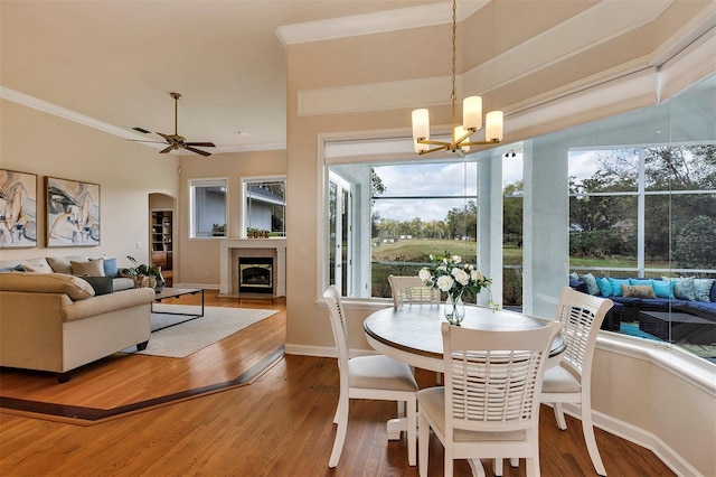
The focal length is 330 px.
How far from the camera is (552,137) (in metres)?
2.79

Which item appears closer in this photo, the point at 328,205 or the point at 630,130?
the point at 630,130

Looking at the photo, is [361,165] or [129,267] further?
[129,267]

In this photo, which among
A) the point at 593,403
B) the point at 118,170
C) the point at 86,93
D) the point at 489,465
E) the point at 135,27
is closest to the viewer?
the point at 489,465

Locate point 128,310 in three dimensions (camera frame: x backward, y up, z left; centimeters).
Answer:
(-335, -74, 236)

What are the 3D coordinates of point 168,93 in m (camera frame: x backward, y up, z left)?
(-5.00, 2.22, 2.90)

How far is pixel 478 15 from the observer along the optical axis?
3045mm

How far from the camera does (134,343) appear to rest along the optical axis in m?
3.46

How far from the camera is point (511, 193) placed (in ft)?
11.1

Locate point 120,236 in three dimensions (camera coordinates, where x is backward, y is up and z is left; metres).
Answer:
(-6.66, 0.03, 4.84)

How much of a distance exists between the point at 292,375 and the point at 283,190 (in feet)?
17.8

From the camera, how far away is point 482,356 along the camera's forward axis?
1401 mm

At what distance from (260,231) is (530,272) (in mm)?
5947

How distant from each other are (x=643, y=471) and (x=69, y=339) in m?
4.18

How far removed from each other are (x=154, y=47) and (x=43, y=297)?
291cm

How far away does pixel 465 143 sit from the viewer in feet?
6.97

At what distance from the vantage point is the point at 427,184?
411 cm

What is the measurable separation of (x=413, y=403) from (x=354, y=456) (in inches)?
20.6

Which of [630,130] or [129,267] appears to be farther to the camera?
[129,267]

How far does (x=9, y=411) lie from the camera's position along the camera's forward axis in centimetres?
240

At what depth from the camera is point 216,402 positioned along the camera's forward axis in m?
2.56

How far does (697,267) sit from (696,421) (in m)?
0.90

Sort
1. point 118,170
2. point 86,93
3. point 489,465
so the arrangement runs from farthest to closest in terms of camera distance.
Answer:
1. point 118,170
2. point 86,93
3. point 489,465
